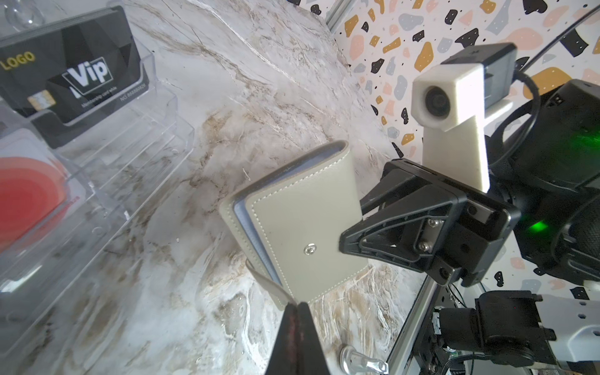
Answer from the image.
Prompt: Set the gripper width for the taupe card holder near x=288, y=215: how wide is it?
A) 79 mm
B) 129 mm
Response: A

